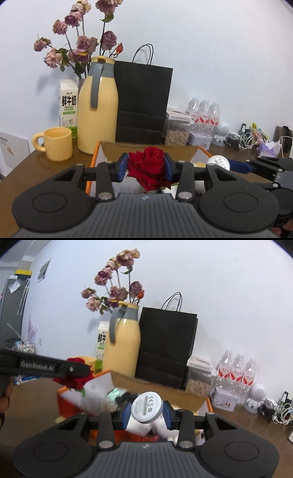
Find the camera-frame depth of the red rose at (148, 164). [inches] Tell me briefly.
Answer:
5.0 inches or so.
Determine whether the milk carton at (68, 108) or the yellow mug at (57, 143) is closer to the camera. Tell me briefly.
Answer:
The yellow mug, by the look of it.
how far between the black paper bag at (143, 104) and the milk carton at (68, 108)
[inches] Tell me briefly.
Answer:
Straight line: 11.6 inches.
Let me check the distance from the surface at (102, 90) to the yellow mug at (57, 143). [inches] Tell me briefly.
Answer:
8.1 inches
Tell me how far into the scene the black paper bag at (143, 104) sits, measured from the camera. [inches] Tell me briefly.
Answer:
Maybe 21.2 inches.
